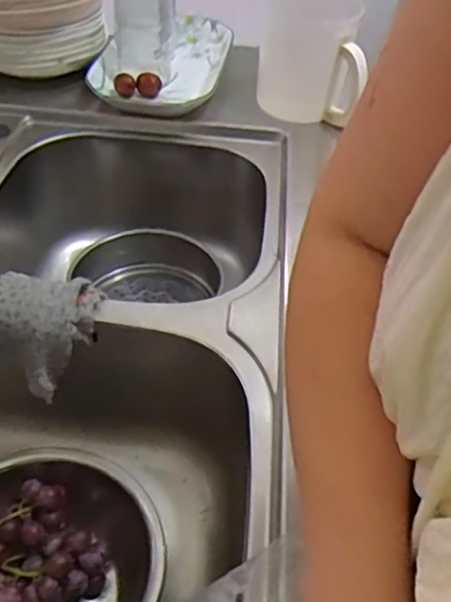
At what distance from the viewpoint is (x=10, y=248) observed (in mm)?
863

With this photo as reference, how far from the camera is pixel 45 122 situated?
813mm

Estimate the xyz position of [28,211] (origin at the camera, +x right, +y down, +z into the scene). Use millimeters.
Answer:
(-274, -124, 855)

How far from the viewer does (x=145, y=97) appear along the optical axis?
835mm

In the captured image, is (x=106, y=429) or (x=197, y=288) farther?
(x=197, y=288)

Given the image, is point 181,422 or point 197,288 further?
point 197,288

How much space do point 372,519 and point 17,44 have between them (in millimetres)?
758

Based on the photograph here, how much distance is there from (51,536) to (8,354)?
17.6cm

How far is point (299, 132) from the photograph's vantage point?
821mm

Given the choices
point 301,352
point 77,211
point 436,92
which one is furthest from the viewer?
point 77,211

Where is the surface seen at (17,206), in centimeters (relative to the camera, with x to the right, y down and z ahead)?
(-28.6, -12.9, 84.4)

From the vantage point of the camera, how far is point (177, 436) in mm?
636

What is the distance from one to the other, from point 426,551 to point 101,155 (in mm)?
722

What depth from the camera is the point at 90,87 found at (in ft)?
2.721

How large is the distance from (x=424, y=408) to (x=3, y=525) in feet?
1.512

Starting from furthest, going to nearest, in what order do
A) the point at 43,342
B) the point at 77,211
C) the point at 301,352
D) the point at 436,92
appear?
the point at 77,211 → the point at 43,342 → the point at 301,352 → the point at 436,92

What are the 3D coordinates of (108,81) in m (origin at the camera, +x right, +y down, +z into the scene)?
(-0.164, -0.306, 0.863)

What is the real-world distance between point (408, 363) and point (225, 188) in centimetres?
62.3

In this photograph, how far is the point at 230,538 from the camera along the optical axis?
1.955 feet

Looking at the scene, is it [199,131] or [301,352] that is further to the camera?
[199,131]

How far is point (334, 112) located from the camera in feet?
2.737

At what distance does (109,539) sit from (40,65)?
0.620 metres

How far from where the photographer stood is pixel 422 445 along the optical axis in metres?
0.255
